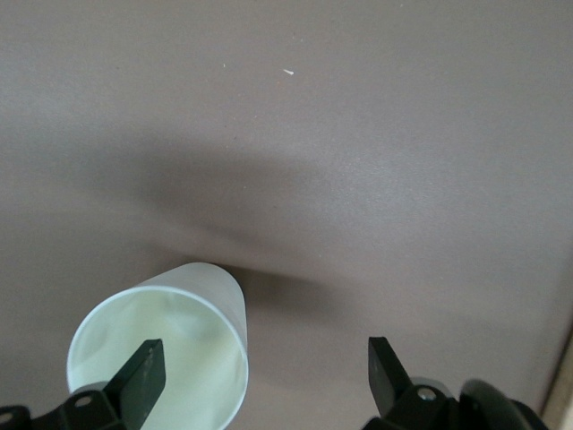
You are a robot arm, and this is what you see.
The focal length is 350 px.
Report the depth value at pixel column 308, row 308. 22.5cm
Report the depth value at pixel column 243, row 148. 21.3cm
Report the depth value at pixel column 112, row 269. 22.1cm
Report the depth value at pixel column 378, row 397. 13.2cm
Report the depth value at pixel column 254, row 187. 21.6cm
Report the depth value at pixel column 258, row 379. 23.0cm
